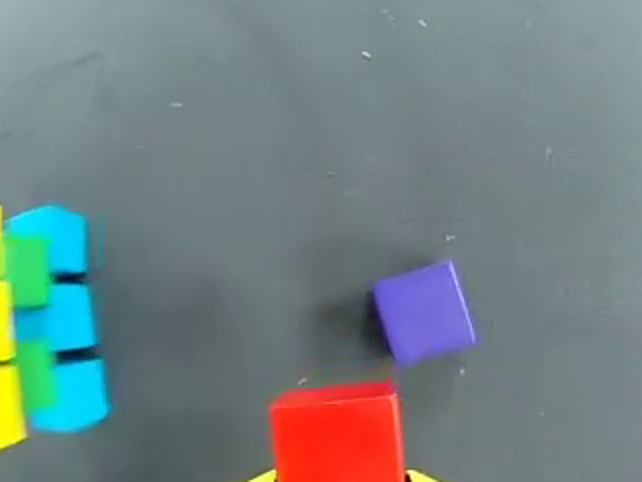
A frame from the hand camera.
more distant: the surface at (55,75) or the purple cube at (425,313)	surface at (55,75)
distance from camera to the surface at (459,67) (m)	0.181
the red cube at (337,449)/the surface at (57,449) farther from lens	surface at (57,449)
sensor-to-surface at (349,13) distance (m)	0.193
